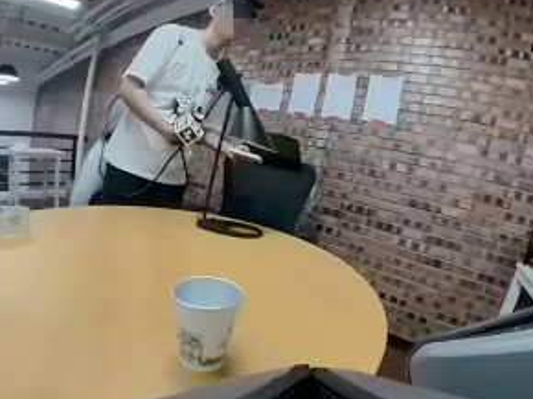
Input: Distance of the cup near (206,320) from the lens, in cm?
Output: Estimated at 26.5 cm.
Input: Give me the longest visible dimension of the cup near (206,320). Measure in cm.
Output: It comes to about 10.6 cm.
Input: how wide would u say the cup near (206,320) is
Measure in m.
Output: Maybe 0.060 m.
